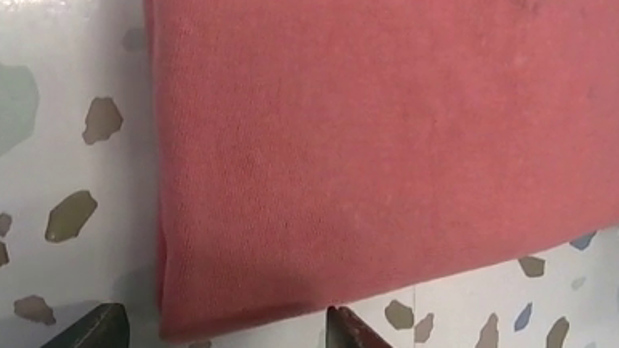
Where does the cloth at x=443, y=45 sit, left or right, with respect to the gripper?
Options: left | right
right
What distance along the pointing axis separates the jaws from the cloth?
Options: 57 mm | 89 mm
57 mm
